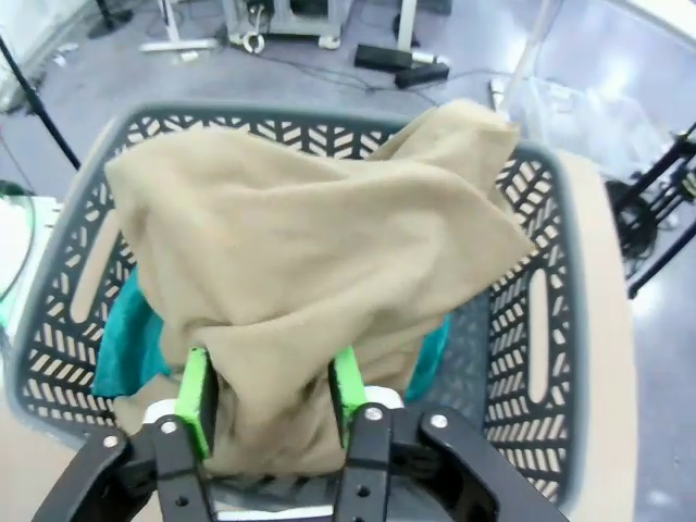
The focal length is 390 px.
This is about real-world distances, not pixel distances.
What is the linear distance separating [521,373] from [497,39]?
230.5cm

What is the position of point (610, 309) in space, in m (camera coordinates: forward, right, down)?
(0.311, 0.246, 0.038)

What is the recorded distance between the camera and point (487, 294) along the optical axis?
1.030 ft

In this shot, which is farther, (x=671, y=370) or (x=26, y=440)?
(x=671, y=370)

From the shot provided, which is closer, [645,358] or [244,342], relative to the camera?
[244,342]

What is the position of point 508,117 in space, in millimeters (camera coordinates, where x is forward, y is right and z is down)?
(1567, 715, -672)

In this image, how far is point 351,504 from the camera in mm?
73

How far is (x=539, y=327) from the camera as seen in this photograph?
0.22 metres

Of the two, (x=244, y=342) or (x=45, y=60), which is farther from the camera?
(x=45, y=60)

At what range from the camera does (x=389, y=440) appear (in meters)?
0.09

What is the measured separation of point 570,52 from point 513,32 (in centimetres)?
40.8

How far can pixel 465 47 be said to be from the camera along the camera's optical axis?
181.8 cm

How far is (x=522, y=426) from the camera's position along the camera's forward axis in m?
0.21

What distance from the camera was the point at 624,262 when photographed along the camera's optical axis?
50.69 inches

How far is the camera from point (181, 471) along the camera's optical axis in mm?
77

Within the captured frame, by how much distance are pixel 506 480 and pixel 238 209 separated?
3.95 inches

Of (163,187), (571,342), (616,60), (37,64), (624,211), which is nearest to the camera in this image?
(163,187)

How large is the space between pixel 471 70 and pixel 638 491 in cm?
195.9

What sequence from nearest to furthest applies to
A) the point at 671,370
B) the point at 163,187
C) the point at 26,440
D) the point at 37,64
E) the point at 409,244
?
the point at 163,187 → the point at 409,244 → the point at 26,440 → the point at 671,370 → the point at 37,64

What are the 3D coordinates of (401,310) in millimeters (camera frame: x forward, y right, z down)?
(140, 19, 15)

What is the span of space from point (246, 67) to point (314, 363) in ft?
6.21

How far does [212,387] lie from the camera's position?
122 mm

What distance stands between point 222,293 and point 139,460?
0.05m
